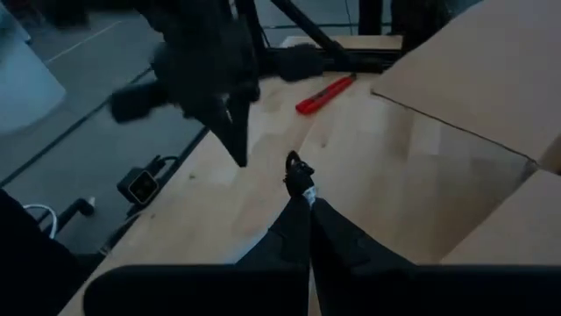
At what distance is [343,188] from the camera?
0.427 m

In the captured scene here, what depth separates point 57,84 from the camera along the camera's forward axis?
2.432 m

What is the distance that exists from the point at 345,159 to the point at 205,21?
0.318 m

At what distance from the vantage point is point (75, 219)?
144.7 cm

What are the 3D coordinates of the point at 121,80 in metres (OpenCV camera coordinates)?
(-1.453, -0.712, 2.550)

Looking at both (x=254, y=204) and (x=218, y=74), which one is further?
(x=254, y=204)

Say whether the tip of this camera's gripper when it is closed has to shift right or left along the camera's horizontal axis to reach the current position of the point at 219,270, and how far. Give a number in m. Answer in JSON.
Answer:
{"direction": "left", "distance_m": 0.018}

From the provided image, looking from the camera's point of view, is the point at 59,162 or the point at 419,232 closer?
the point at 419,232

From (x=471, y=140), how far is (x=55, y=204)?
6.326 ft

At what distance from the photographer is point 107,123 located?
2.077 m

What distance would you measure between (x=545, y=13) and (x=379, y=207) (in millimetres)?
288

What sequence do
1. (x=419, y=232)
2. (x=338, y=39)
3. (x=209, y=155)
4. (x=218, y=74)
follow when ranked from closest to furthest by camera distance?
(x=218, y=74) → (x=419, y=232) → (x=209, y=155) → (x=338, y=39)

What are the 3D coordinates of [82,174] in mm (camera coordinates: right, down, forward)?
(-1206, 91, 1704)

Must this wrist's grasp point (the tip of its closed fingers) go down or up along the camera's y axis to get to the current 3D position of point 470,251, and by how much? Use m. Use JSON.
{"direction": "down", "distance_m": 0.034}

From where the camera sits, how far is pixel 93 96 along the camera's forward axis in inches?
95.47

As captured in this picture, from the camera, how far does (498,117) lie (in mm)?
233

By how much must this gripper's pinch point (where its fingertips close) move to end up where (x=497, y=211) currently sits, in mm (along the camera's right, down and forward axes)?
(126, 14, 69)

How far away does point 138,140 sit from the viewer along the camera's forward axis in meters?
1.859

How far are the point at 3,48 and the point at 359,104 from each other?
2743 millimetres

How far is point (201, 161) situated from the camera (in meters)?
0.526

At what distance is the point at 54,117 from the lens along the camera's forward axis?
228.0 cm

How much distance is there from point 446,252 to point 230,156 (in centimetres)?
36.4

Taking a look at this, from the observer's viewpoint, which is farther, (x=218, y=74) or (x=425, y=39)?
(x=425, y=39)

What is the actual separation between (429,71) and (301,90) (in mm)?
371

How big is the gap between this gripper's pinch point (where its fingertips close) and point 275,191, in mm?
337

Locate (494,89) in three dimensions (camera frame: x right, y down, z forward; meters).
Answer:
(0.191, -0.063, 0.252)

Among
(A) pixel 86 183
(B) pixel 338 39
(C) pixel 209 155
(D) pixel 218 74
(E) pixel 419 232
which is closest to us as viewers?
(D) pixel 218 74
